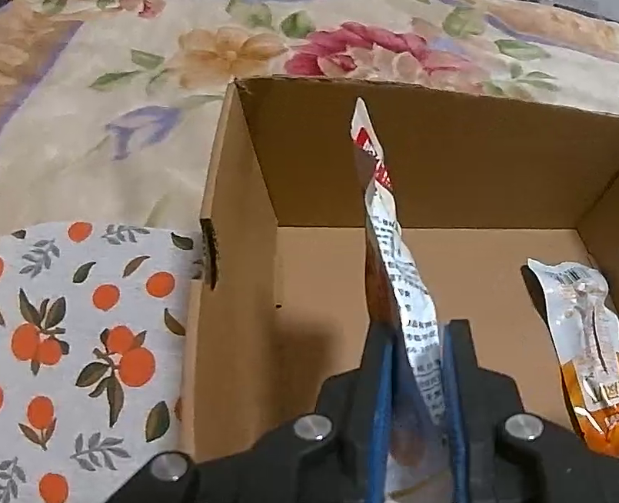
Q: Please report how much more distance separates the camera from the surface at (286, 113) than from the surface at (499, 428). Answer in a sentence.
A: I'd say 20.8cm.
Q: Need to know if the surface at (547, 406) is further from the camera than the surface at (194, 378). Write 1 for yes and 0 for no.
A: 1
Q: Using depth, how far is the surface at (499, 428) from the orange-and-white packet @ (593, 351)? Tell me briefly.
A: Somewhere around 27.0cm.
Q: What's the 3D distance the surface at (286, 113) to the surface at (194, 378)? Tell me briefly.
A: Around 17.9cm, point to point.
Q: Which is farther away in this picture, the surface at (105, 167) or the orange-and-white packet @ (593, 351)? Answer in a sentence.
A: The surface at (105, 167) lies farther out.
Q: Say whether the surface at (181, 207) is located less than 81cm from the camera that shot this. Write 1 for yes and 0 for no.
A: 1
Q: How far into the scene is the surface at (38, 102), counting from the camera? Tell me briefly.
A: Close to 44.5cm.
